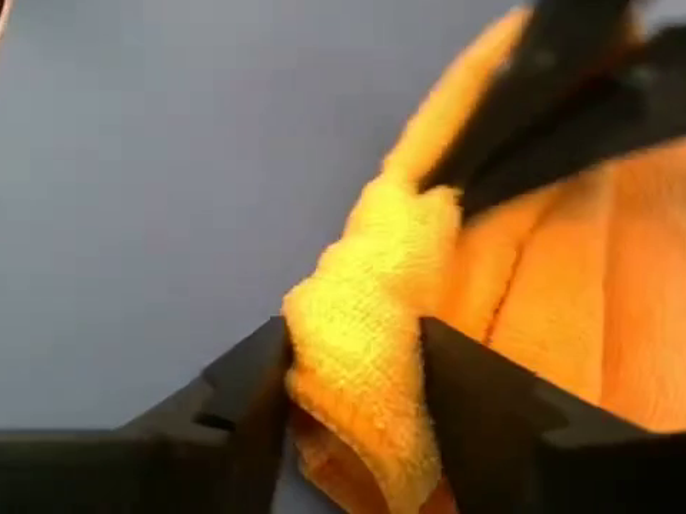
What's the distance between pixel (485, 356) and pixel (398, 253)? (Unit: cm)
3.3 cm

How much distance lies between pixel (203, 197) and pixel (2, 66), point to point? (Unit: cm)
10.5 cm

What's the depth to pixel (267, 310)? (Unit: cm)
12.3 cm

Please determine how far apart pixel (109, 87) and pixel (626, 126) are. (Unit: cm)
16.3 cm

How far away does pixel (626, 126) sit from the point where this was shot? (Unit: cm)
10.5 cm

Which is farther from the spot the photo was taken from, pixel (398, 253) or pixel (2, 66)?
pixel (2, 66)

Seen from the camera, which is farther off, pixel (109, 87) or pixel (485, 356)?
pixel (109, 87)

